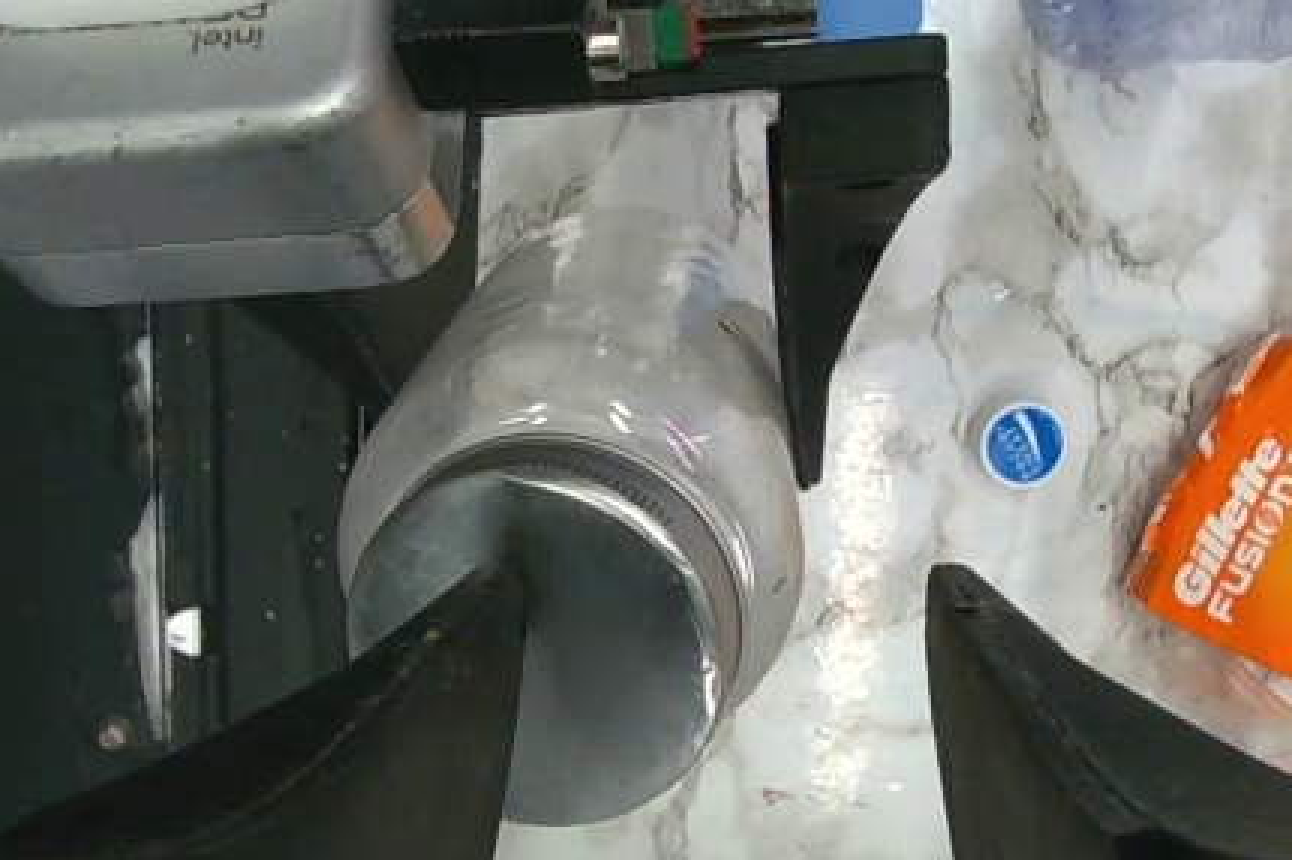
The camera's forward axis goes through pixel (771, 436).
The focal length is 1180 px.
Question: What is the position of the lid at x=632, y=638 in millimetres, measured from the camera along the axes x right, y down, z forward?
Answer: (-18, 26, 153)

